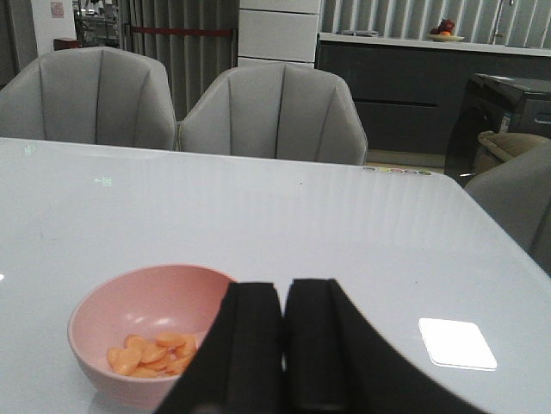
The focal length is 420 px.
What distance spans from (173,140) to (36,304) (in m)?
0.70

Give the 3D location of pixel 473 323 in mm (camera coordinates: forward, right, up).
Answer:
(428, 201, -126)

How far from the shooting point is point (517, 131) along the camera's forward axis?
1576mm

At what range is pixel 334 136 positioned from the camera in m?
1.07

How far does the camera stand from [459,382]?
0.35 m

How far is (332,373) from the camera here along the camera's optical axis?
0.08 metres

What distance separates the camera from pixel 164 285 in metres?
0.39

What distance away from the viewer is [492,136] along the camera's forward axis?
156.9 centimetres

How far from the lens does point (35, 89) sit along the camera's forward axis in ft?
3.66

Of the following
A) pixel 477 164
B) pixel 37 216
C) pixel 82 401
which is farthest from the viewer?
pixel 477 164

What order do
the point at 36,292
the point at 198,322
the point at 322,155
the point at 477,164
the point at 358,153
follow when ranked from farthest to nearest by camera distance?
the point at 477,164 → the point at 322,155 → the point at 358,153 → the point at 36,292 → the point at 198,322

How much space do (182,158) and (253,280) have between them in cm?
44.6

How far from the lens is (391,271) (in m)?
0.51

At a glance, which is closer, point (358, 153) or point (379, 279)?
point (379, 279)

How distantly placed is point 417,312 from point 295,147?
0.76 metres

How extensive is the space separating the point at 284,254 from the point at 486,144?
1.30m

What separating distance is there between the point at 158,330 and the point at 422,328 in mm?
249

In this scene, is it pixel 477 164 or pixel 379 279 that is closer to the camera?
pixel 379 279

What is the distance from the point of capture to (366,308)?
0.44m

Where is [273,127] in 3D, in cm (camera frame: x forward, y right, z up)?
(115.9, 0.1, 19.1)

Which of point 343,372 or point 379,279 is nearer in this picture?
point 343,372

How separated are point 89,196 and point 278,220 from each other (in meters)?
0.29

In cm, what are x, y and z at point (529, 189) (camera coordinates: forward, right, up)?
(72.1, 43.3, 1.3)
